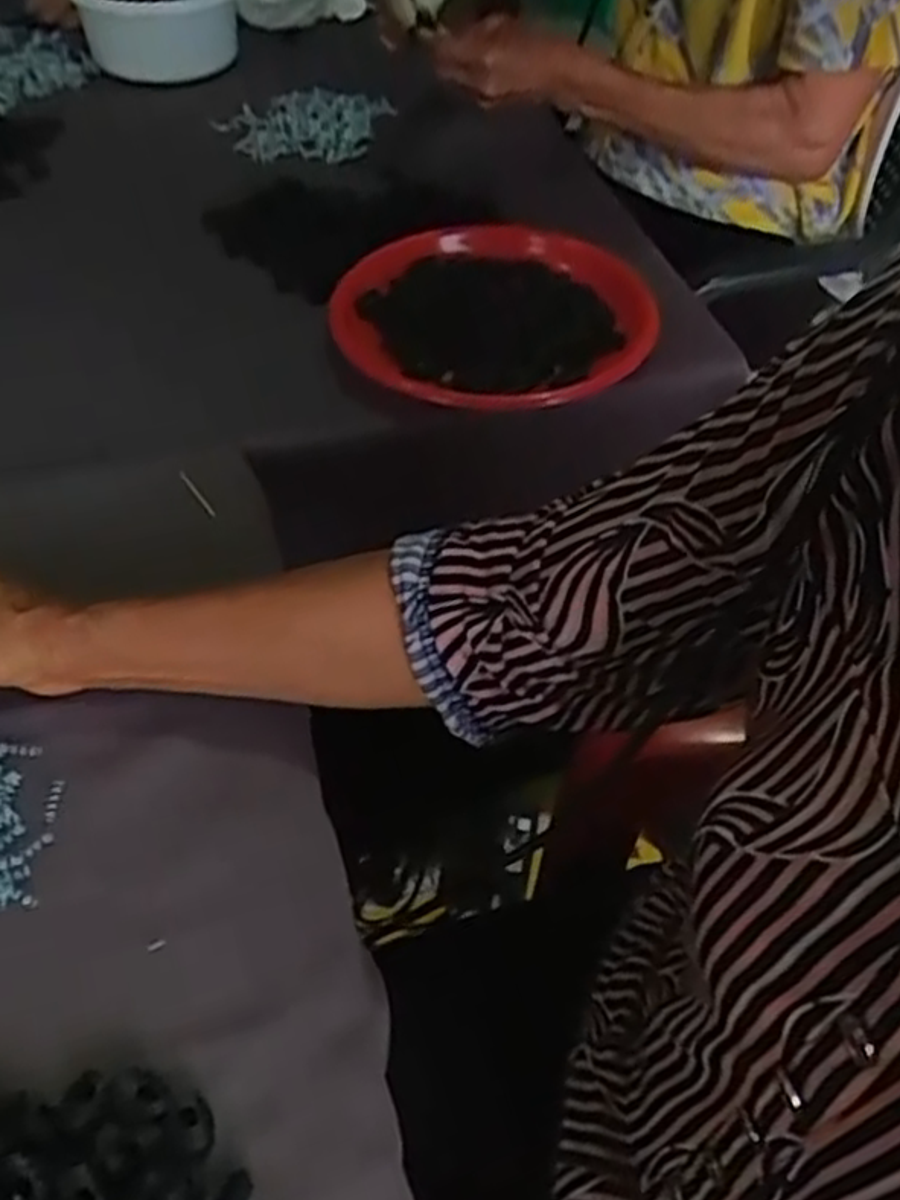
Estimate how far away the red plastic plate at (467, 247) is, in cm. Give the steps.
Edge pixels: (327, 317), (659, 317)
Actual size ≈ 23.7 cm
Size in pixels = 659 − 327 = 332 px
Focal length ≈ 1030 px
Distance from the camera = focal length × actual size ÷ size in pixels = 1030 × 23.7 ÷ 332 = 73.5 cm
